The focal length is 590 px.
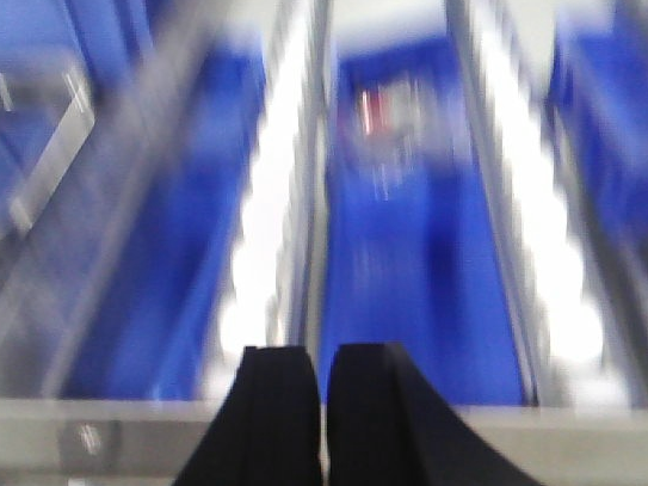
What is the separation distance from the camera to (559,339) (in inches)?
11.91

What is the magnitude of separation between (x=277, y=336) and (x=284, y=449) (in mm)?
228

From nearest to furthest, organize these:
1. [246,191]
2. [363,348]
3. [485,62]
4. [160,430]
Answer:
[363,348] < [160,430] < [246,191] < [485,62]

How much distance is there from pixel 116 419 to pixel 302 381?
22.0 cm

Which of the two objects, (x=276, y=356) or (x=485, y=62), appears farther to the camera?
(x=485, y=62)

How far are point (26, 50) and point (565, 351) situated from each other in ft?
1.42

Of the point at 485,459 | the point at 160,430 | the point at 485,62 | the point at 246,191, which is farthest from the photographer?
the point at 485,62

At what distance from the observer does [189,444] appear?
28.3 centimetres

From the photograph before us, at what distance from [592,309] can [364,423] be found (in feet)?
0.84

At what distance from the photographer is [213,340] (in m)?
0.30

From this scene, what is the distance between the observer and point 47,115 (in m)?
0.45

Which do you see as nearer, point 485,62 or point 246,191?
point 246,191

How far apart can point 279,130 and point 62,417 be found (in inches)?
11.32

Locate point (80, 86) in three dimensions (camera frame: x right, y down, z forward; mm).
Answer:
(-184, -119, 443)

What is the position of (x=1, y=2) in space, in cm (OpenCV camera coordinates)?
(-23.3, -17.4, 42.1)

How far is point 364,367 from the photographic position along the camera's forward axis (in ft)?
0.34

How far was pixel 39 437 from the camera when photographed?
11.29 inches

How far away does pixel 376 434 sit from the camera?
0.09 metres

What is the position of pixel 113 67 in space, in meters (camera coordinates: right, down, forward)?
(-0.166, -0.139, 0.462)

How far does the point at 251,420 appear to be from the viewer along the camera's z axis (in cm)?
9.0

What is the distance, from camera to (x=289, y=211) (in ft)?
1.37

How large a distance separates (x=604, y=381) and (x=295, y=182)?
0.858 feet

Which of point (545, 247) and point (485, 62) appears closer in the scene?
point (545, 247)
